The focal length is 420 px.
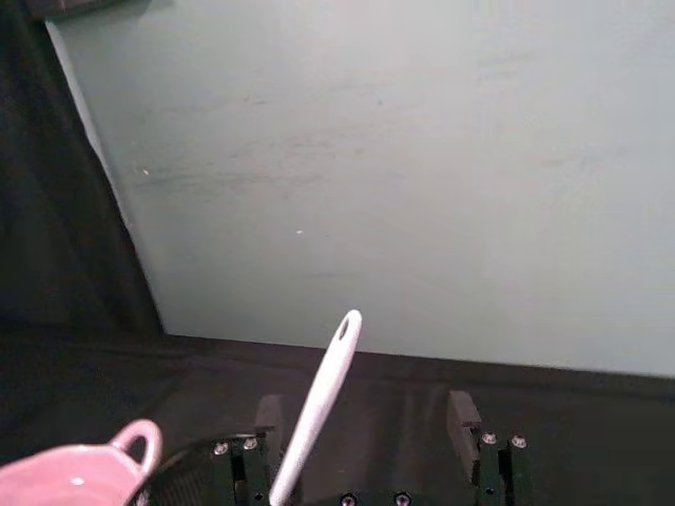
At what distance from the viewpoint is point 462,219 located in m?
0.685

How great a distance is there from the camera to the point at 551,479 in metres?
0.296

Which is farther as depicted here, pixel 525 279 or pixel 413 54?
pixel 525 279

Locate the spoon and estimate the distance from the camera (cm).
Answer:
(314,403), 19.4 cm

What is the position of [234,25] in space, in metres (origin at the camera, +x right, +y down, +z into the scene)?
(-0.167, -0.374, 0.676)

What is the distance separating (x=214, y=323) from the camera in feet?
3.177

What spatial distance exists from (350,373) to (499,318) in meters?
0.408

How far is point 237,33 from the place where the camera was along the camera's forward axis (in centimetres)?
67.8

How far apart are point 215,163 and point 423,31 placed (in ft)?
1.428

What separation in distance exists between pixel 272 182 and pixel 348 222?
6.30 inches

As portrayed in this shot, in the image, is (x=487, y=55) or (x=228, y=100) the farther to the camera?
(x=228, y=100)

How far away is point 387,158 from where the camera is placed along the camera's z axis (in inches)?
26.95

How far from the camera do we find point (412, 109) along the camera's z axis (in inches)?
25.25

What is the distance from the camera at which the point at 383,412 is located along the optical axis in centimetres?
37.7

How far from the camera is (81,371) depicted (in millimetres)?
513

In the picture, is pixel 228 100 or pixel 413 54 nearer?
pixel 413 54

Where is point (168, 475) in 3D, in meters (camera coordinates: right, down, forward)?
(-0.075, 0.099, 0.183)

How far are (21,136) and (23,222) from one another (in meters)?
0.166
